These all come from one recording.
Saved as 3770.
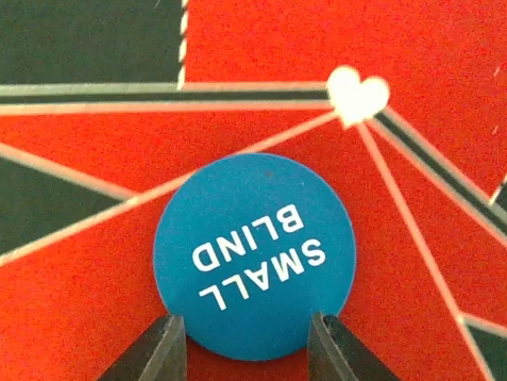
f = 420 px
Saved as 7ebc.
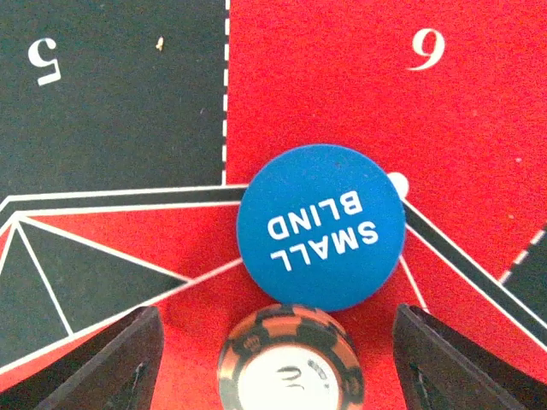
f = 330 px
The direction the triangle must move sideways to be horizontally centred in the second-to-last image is right.
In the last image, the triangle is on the left.
